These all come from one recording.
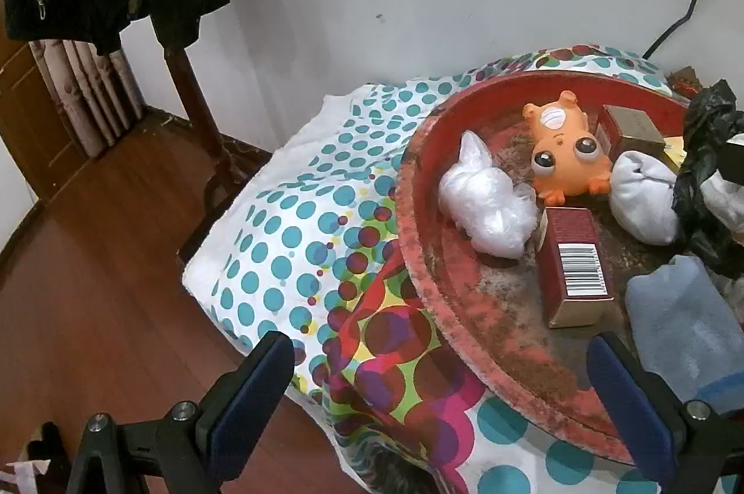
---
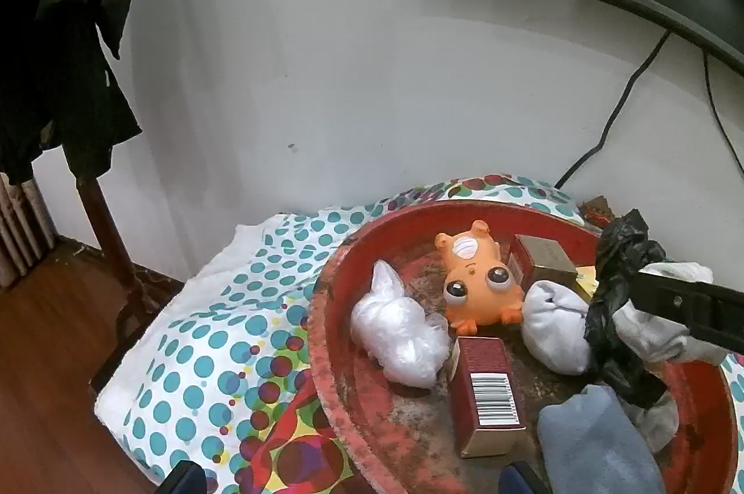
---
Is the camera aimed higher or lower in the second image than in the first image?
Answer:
higher
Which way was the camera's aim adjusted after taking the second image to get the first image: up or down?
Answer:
down
